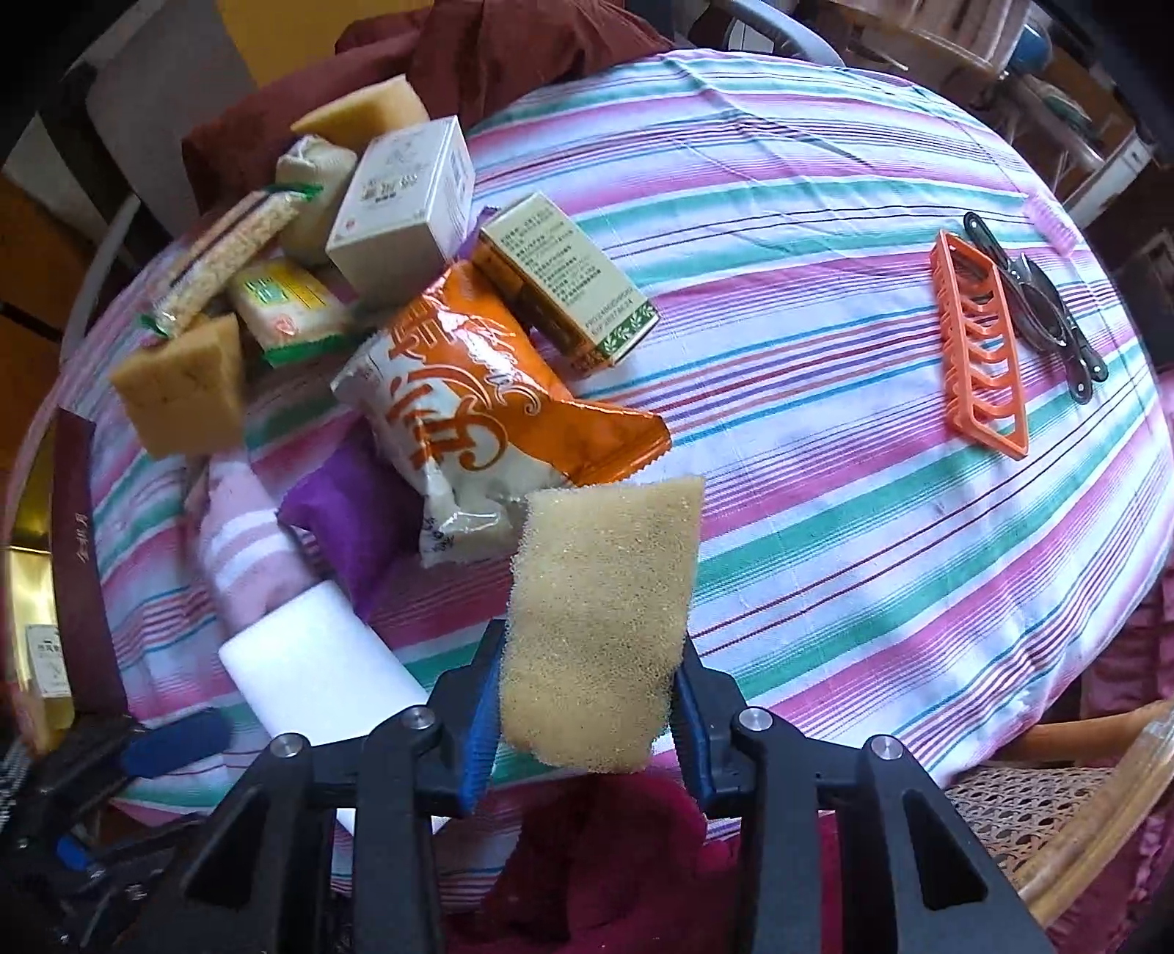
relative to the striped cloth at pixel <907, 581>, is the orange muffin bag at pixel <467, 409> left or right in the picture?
Left
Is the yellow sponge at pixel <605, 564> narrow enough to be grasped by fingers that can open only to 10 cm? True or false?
True
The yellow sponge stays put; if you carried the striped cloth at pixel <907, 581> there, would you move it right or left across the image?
Left
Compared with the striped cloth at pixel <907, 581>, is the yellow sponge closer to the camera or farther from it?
Closer
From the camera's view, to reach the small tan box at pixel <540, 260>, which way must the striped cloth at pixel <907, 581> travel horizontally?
Left
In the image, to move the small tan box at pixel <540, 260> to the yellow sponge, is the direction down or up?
Down
